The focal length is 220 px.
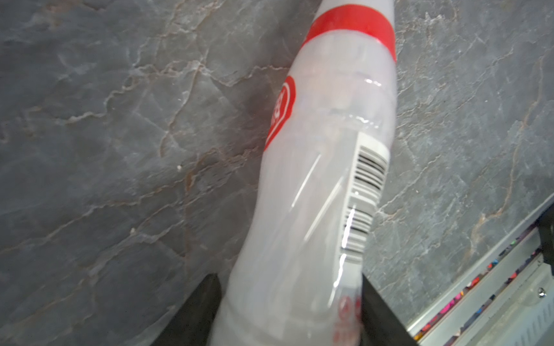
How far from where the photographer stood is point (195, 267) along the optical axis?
11.6 cm

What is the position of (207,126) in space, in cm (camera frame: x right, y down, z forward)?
(-3.6, -2.2, 11.1)

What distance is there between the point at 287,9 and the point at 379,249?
156 mm

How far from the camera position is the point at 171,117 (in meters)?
0.105

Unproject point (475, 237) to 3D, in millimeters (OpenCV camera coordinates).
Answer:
(175, 53, 194)

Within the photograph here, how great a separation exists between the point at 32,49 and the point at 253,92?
3.61 inches

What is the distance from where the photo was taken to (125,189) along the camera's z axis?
10.2 cm

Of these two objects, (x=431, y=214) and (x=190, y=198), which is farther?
(x=431, y=214)

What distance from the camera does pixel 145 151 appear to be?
103 mm

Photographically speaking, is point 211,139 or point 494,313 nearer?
point 211,139

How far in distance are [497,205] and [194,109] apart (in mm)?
268

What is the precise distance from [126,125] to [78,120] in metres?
0.018

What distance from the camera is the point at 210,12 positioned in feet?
0.352

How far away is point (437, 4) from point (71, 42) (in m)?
0.229

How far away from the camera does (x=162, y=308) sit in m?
0.112

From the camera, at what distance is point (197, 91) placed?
108 millimetres

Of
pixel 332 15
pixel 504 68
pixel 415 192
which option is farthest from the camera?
pixel 504 68

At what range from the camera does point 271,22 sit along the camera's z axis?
11.8 centimetres

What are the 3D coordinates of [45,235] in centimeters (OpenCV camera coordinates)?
(-9.7, 2.4, 9.4)

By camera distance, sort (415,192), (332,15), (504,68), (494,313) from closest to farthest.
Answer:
(332,15) < (415,192) < (504,68) < (494,313)

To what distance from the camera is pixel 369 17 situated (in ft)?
0.280

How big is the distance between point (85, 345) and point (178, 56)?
0.429 ft

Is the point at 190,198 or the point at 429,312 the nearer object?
the point at 190,198
